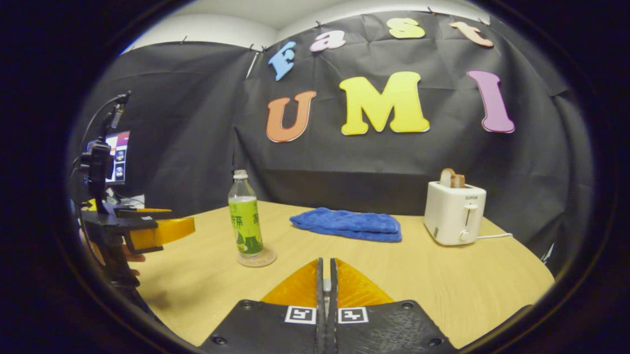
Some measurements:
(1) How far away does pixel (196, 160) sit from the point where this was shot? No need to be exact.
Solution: approximately 0.89 m
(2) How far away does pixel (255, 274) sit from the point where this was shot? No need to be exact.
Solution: approximately 0.28 m
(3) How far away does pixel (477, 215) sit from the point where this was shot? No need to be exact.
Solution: approximately 0.27 m
